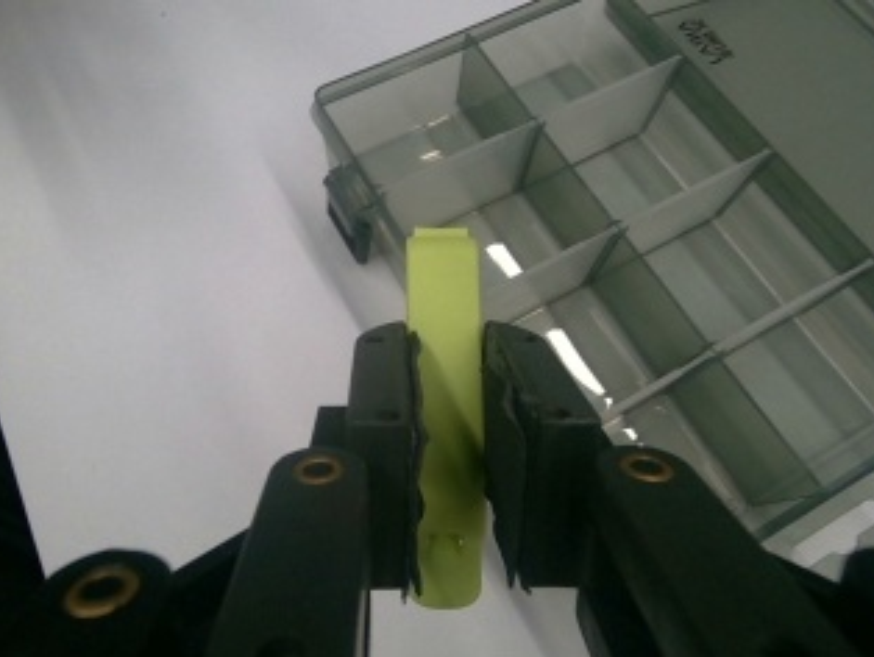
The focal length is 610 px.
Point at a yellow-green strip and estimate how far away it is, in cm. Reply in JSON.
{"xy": [443, 251], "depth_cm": 9.4}
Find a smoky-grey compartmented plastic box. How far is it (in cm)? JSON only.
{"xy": [702, 160], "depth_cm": 24.6}
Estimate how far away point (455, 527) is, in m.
0.09
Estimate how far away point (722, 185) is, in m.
0.21
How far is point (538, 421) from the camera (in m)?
0.07
